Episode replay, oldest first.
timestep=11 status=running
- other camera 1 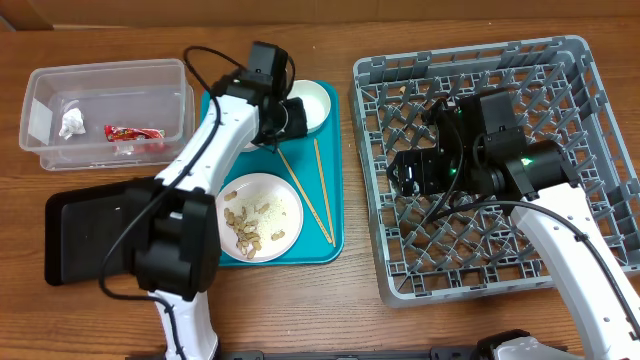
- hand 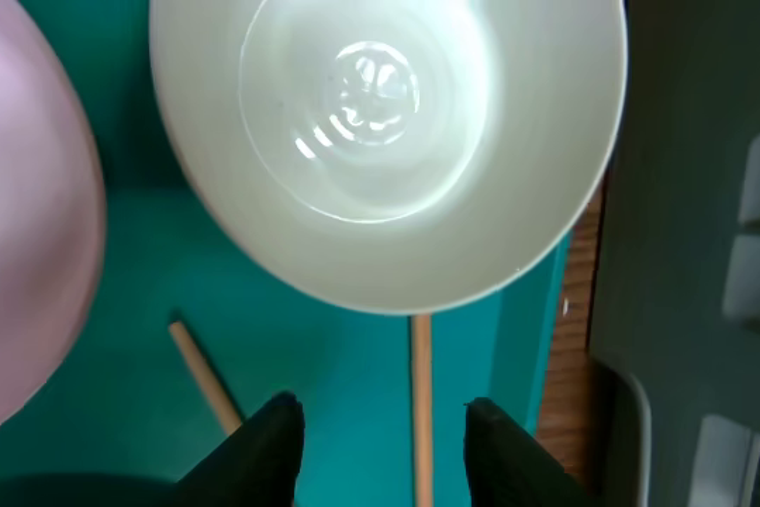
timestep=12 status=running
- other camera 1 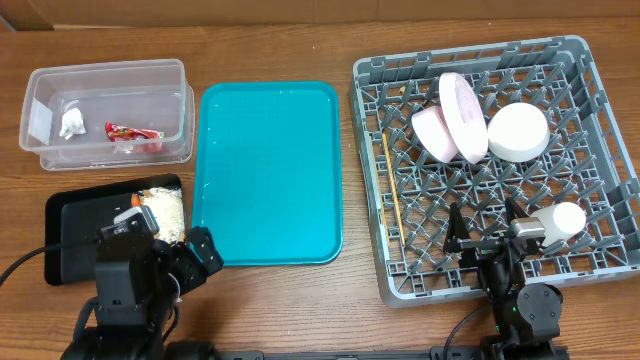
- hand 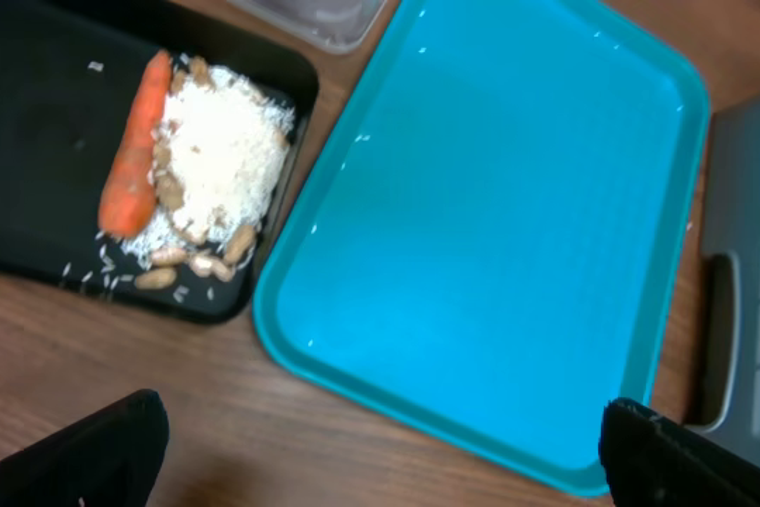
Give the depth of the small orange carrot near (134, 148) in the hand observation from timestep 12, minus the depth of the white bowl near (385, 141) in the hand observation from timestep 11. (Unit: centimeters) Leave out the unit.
11.6
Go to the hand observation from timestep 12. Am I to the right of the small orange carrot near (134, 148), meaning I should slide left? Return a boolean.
True
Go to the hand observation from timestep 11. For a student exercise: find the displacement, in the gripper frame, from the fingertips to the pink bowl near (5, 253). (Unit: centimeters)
10.7 left; 1.6 up; 4.4 forward
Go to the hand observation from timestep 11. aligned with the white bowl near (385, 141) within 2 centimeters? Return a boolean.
False
